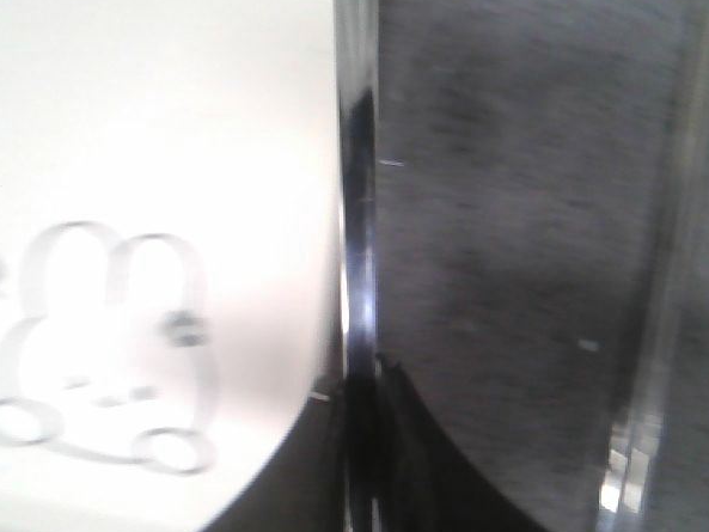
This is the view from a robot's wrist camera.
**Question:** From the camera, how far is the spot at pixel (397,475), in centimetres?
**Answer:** 8.3 centimetres

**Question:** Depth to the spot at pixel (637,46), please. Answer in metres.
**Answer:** 0.183 metres

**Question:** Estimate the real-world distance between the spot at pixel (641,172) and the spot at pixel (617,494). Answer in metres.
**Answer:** 0.102 metres

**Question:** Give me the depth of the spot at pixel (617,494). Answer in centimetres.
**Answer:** 19.1 centimetres

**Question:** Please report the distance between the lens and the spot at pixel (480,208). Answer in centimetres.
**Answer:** 18.4 centimetres

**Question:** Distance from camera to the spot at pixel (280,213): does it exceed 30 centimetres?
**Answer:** No

